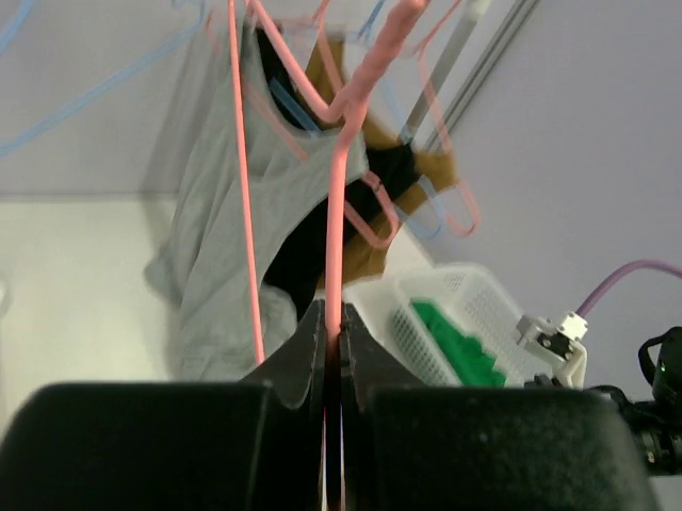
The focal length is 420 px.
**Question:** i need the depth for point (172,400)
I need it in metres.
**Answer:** 0.034

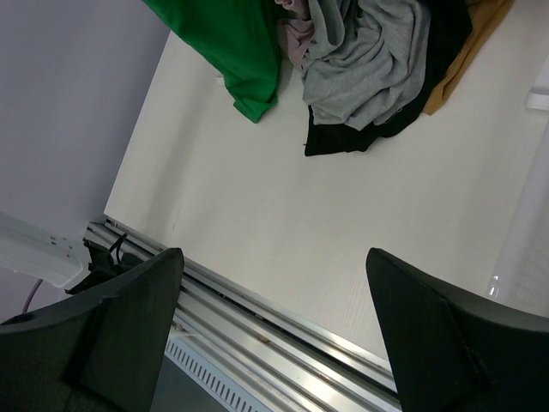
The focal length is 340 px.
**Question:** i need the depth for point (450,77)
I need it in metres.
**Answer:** 0.390

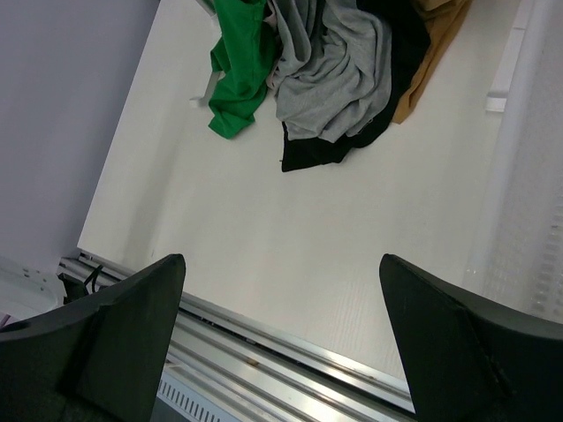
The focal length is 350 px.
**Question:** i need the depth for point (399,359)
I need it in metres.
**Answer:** 0.370

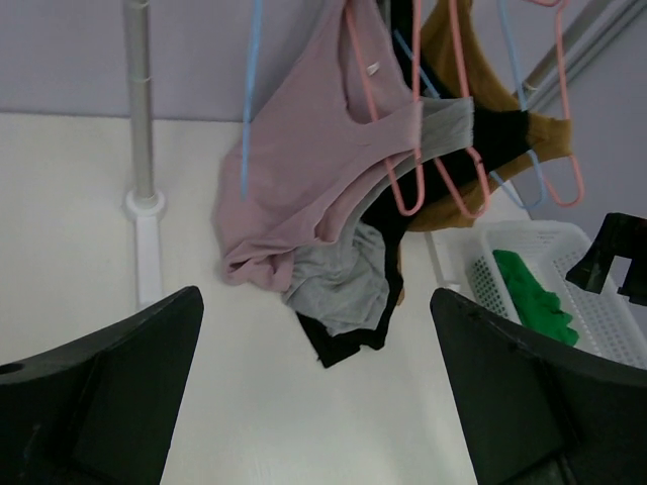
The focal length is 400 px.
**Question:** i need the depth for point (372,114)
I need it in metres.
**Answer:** 0.433

